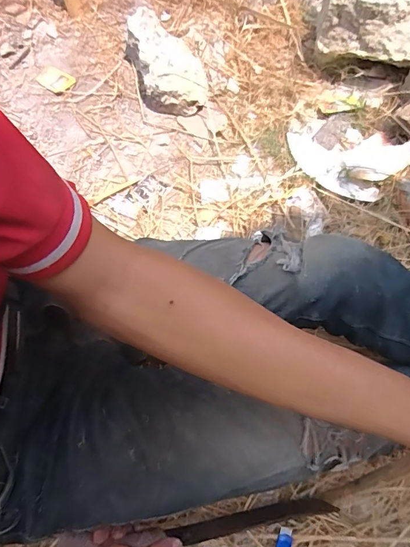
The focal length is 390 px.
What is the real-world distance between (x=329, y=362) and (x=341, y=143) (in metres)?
0.818

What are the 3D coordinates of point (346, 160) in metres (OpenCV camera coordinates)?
(0.328, -0.263, 0.925)

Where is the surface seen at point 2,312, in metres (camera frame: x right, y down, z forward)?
(-0.222, 0.043, 0.424)

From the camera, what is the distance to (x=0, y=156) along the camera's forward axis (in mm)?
246

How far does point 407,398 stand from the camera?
264 mm

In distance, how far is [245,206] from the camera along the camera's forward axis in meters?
0.915

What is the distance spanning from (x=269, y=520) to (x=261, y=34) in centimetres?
116.4

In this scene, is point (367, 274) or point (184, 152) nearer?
point (367, 274)

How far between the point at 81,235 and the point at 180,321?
3.83 inches

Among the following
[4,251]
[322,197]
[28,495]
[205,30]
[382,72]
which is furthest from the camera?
[205,30]

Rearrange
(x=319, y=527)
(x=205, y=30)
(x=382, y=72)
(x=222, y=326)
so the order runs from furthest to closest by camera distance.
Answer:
(x=205, y=30), (x=382, y=72), (x=319, y=527), (x=222, y=326)

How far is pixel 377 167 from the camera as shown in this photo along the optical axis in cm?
86.5

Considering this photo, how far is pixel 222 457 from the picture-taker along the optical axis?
0.432 meters

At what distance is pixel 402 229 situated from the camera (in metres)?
0.846

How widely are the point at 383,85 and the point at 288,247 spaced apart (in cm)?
73.8

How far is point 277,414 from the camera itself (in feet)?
1.533

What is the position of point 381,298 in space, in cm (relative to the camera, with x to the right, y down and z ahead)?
(23.5, 3.4, 52.7)

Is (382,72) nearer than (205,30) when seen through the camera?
Yes

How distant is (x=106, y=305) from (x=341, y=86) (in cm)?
98.7

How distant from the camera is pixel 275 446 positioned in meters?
0.449

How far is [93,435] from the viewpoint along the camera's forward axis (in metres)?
0.420

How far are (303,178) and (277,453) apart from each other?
25.81 inches

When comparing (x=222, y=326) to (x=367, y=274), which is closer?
(x=222, y=326)
